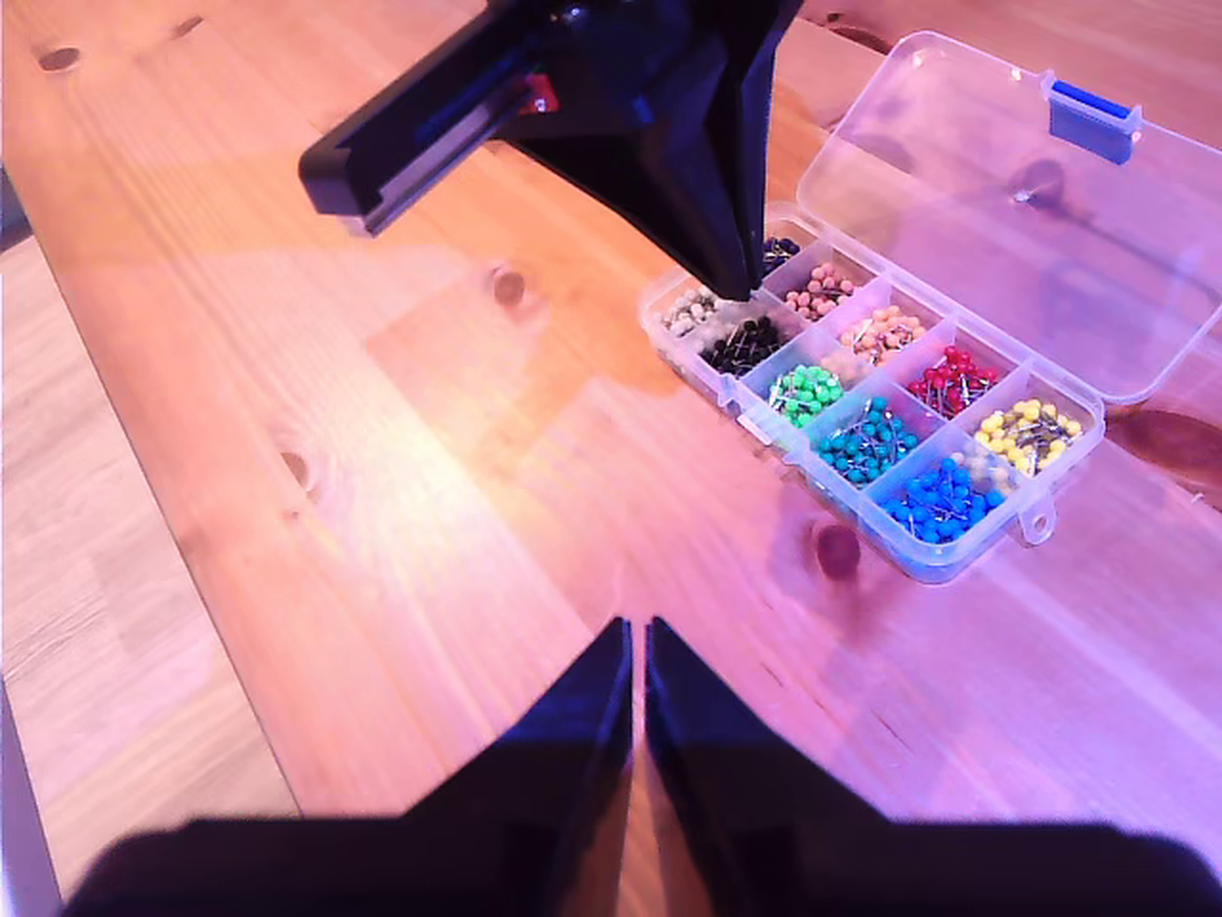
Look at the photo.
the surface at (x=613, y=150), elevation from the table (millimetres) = 82
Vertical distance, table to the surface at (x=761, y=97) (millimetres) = 85
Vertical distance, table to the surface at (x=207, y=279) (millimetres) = 0
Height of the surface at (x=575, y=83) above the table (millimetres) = 117
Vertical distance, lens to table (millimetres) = 211
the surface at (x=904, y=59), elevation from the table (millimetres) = 40
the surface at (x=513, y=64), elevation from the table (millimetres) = 121
